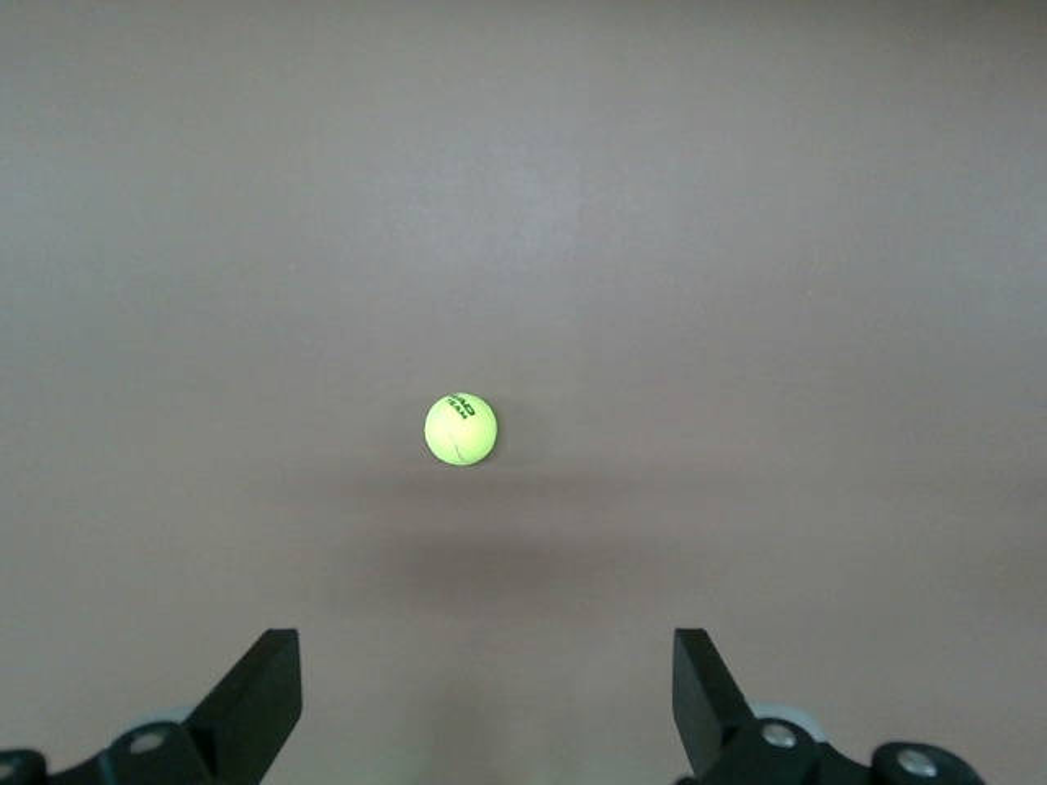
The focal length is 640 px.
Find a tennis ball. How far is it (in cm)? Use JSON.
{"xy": [460, 424], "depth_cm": 55.9}
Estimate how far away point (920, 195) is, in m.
0.582
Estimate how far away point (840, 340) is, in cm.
60.1
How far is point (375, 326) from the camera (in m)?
0.602
